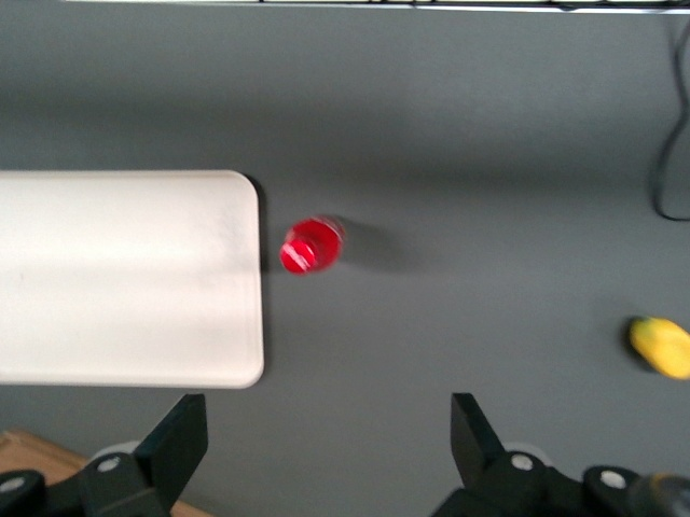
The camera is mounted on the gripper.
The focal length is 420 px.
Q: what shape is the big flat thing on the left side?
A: it's a rectangle with rounded corners.
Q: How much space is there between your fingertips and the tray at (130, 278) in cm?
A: 43.5
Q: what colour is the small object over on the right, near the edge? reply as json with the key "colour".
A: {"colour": "yellow"}
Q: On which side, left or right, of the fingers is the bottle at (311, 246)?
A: left
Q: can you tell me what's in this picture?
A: a grey surface with a pale tray, a small red bottle and a small yellow object on it, with black gripper parts along the bottom and a dark cable at the upper right.
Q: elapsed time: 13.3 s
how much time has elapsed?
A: 13.3 seconds
